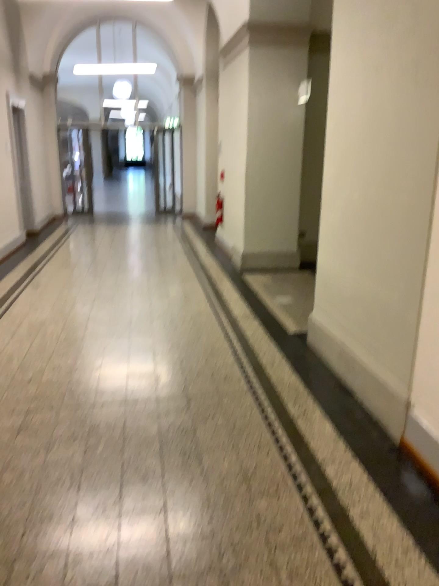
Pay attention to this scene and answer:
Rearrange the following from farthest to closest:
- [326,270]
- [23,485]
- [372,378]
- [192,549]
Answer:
[326,270], [372,378], [23,485], [192,549]

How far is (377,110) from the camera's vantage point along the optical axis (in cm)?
285

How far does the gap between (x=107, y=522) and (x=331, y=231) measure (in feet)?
8.02

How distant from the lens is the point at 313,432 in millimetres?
2816

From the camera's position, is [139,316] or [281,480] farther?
[139,316]

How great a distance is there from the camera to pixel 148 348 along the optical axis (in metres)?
4.02

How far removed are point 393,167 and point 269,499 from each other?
72.7 inches

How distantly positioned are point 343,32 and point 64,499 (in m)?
3.29

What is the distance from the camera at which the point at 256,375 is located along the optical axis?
3.56 metres

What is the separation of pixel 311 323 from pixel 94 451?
214 centimetres

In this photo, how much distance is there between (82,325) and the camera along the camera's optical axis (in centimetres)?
453

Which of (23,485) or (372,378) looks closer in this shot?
(23,485)

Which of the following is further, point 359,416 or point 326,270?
point 326,270

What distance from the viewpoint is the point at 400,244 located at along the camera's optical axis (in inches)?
104

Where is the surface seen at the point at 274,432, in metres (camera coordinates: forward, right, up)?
(2.82, 0.32, -0.84)

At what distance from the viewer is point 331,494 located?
2.31 metres

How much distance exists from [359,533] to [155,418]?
1345mm

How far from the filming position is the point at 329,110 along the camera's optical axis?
3.51 meters

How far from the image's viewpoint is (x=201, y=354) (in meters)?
3.89

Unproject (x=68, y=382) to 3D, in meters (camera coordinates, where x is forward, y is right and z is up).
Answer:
(3.42, -1.05, -0.67)

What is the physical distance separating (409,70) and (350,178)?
84 centimetres

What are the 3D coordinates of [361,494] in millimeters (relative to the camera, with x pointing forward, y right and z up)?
(2299, 672, -978)

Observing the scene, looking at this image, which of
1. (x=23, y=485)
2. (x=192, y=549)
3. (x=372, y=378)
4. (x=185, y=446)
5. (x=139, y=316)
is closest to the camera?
(x=192, y=549)
